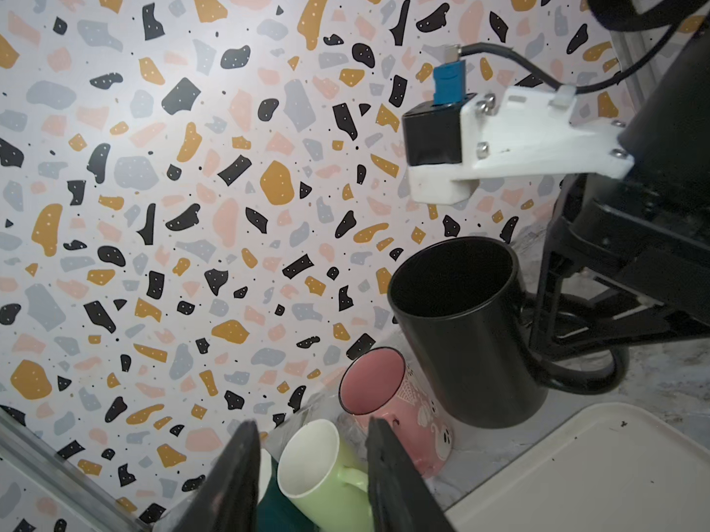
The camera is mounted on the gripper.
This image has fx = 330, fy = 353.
In this photo, the way the dark green mug @ <272, 502> must go, left or right, to reach the pink mug @ <419, 432> is right.
To get to the spot where the pink mug @ <419, 432> is, the handle @ <351, 475> should go, by the camera's axes, 7.5 cm to the right, 2.7 cm up and 2.5 cm forward.
